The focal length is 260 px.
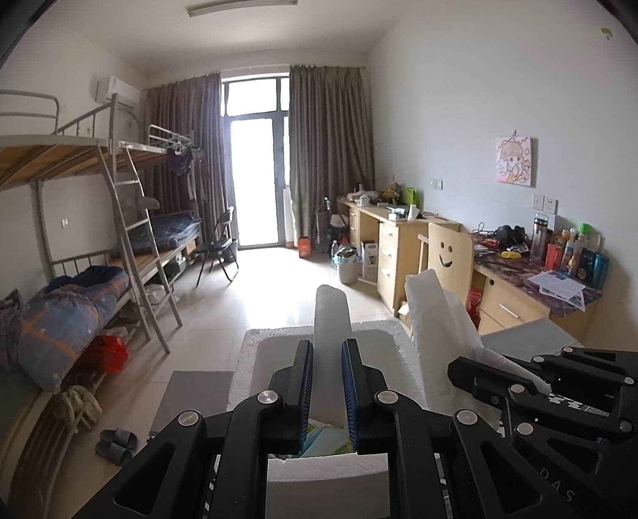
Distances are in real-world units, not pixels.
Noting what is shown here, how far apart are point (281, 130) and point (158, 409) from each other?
373.5 centimetres

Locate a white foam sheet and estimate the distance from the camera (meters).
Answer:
(332,319), 0.147 meters

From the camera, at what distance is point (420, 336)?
149 millimetres

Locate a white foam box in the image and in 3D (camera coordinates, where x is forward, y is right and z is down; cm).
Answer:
[324,471], at (11.9, 0.2, 12.7)

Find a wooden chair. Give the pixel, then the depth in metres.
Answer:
(449,251), 1.088 metres

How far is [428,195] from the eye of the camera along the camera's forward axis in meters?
2.228

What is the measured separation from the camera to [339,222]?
10.125 ft

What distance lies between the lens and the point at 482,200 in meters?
1.508

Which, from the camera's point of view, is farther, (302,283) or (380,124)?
(380,124)

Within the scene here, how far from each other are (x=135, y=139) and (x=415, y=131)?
3668 millimetres

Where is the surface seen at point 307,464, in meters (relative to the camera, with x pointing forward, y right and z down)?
(0.124, -0.008, 0.125)

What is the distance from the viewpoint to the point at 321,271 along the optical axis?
9.471 feet

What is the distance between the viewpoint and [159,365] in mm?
1373

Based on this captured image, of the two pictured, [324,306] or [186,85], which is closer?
[324,306]

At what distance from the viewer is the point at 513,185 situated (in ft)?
3.936

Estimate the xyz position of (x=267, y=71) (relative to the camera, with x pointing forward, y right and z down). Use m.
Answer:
(2.969, -0.749, -2.708)

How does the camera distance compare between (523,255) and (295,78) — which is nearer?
(523,255)

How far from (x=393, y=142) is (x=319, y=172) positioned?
3.636ft

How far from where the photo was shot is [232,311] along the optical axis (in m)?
2.091

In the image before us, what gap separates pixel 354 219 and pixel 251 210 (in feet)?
5.408
